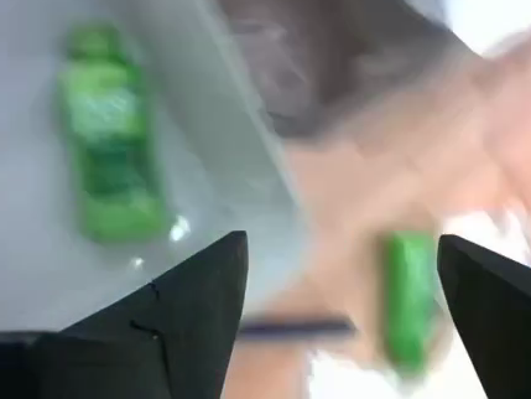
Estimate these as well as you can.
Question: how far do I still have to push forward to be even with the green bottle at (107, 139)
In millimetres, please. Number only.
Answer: 85

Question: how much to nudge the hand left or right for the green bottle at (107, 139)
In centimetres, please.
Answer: left 10.4

